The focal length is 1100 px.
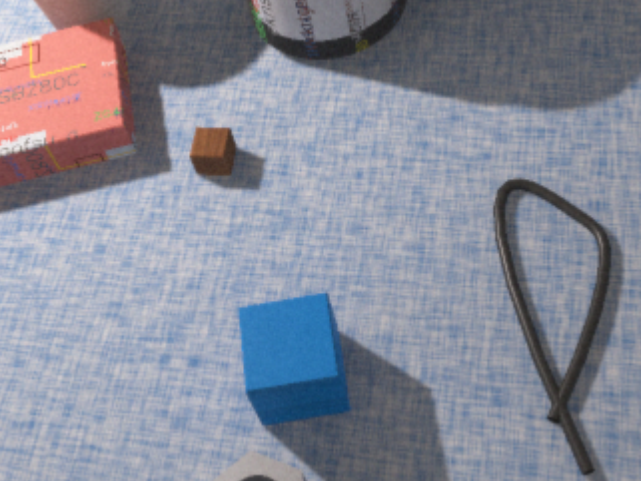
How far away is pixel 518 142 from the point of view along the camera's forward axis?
20.65 inches

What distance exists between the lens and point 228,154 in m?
0.531

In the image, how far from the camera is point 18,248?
535 mm

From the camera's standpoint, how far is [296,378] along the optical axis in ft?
1.446

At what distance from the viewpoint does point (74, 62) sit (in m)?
0.556

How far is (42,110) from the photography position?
1.781 feet
